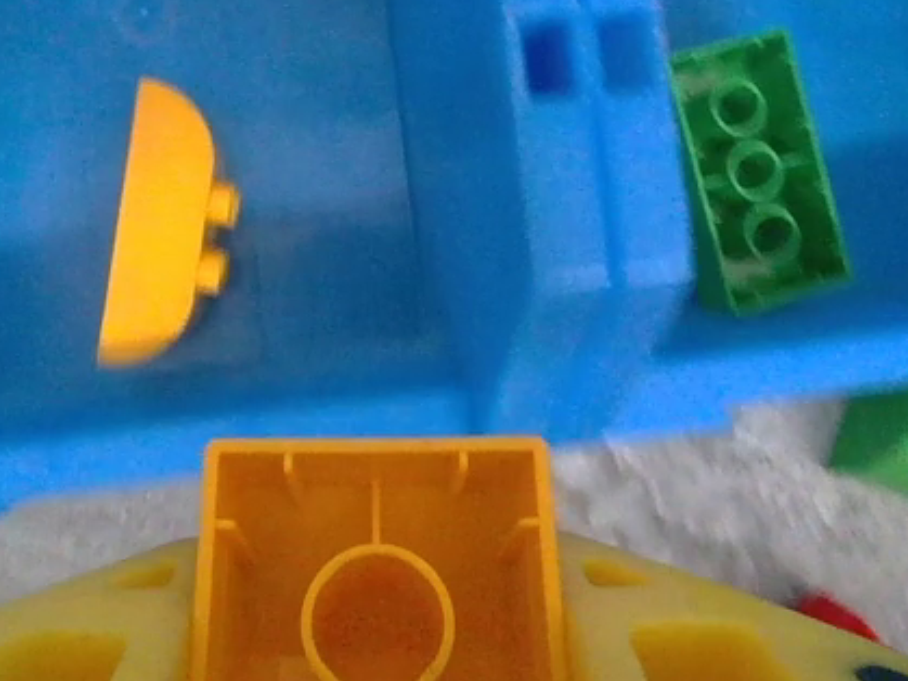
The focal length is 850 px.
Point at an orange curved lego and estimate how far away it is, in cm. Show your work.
Position in the image: (159, 220)
Endpoints: (155, 357), (194, 107)
Apparent size = √((194 − 155)² + (357 − 107)²) = 253 px
Real size ≈ 5.6 cm
Depth = focal length × real size / apparent size = 850 × 5.6 / 253 = 18.8 cm
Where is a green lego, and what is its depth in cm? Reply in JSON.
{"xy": [757, 172], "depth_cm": 20.7}
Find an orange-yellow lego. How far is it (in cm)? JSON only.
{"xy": [375, 610], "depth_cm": 7.9}
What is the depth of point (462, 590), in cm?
7.8
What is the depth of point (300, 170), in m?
0.22
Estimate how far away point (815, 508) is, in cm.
23.1
